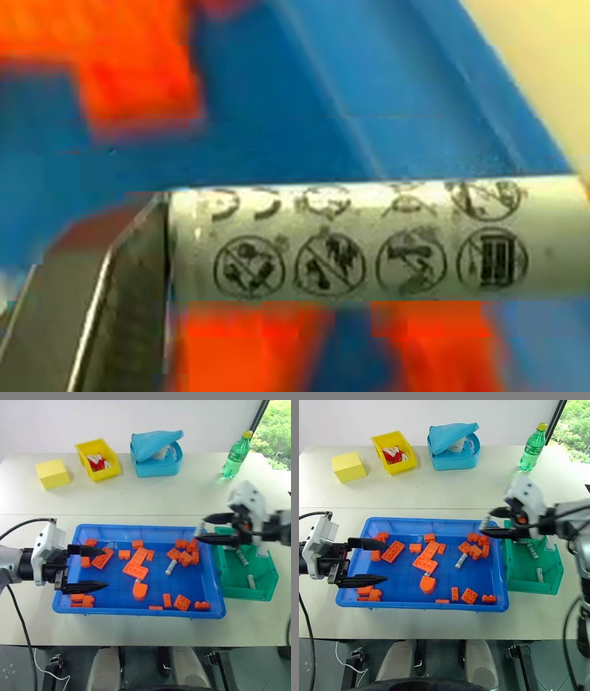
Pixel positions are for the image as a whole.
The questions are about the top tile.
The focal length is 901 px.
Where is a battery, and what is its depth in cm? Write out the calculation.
Location: (383, 238)
Opposite edges: (384, 183), (388, 301)
Span in the image = √((388 - 384)² + (301 - 183)²) = 118 px
True span ≈ 1.3 cm
Depth = focal length · true span / span in the image = 901 · 1.3 / 118 = 9.9 cm
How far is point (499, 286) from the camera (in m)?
0.098
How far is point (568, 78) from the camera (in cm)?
25.3
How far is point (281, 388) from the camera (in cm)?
18.3
